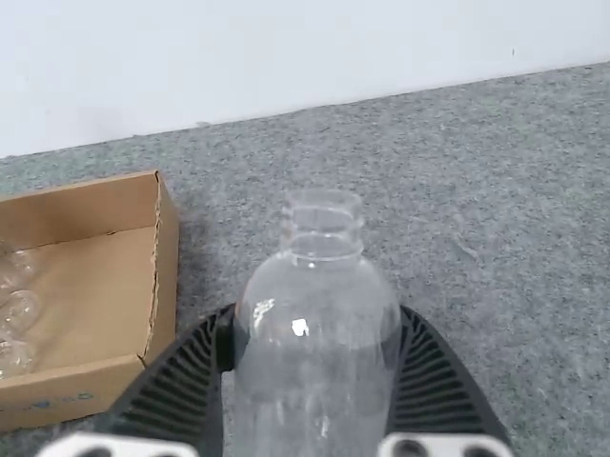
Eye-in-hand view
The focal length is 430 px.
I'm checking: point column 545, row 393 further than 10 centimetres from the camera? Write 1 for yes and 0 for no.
1
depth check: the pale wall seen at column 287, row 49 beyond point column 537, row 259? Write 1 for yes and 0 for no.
1
